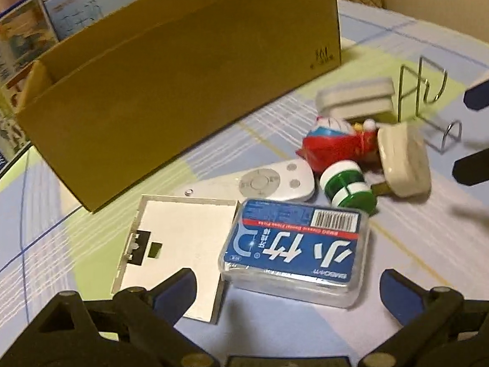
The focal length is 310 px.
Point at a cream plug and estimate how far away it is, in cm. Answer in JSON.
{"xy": [406, 162], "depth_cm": 19.5}
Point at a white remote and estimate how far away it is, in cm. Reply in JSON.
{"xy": [276, 183], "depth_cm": 23.4}
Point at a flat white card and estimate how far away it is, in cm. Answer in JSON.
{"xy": [176, 249], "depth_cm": 21.2}
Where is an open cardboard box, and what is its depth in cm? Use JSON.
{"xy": [180, 99], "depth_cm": 25.8}
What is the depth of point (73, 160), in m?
0.221
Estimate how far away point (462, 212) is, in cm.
20.5
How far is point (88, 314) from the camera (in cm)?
7.2
